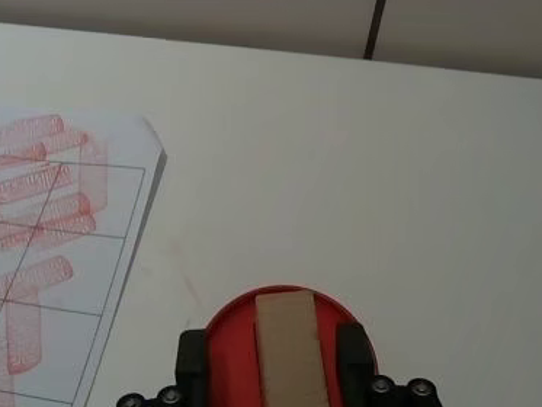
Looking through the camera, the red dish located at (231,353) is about 7 inches away.
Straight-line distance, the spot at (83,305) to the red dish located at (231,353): 3 inches.
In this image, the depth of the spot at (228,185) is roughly 10 inches.
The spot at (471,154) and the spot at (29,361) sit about 8 inches from each other.
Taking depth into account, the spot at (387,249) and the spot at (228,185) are 3 inches apart.
